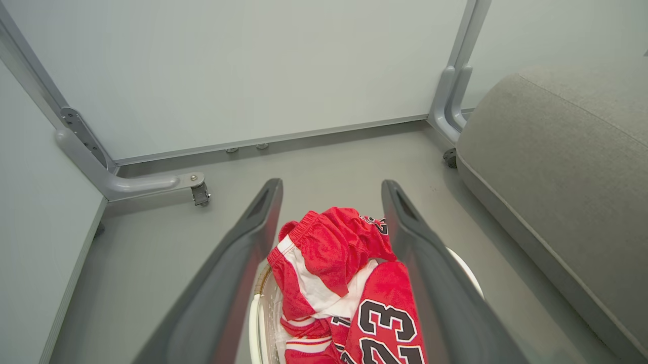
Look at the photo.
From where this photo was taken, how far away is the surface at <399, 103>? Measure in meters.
About 0.771 m.

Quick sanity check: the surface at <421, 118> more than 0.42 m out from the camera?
Yes

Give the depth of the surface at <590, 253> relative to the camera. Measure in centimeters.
Somewhere near 37.1 cm.

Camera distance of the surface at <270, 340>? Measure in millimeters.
About 331 mm from the camera.

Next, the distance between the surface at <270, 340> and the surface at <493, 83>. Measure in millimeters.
Approximately 984 mm.

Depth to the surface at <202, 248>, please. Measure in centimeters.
Roughly 55.0 cm.

